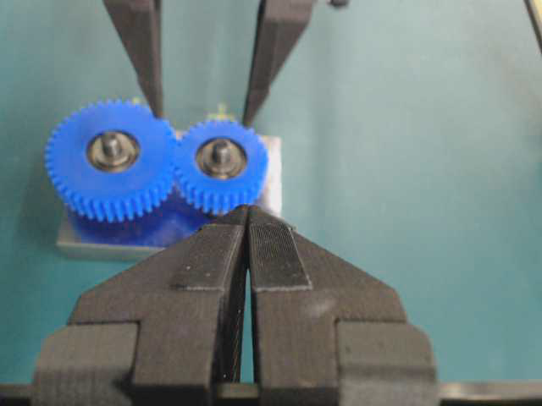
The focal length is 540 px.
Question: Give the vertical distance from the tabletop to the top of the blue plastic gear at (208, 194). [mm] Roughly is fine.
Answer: 62 mm

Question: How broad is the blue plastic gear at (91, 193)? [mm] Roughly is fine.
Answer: 78 mm

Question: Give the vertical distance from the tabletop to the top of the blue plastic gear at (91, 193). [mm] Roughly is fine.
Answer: 64 mm

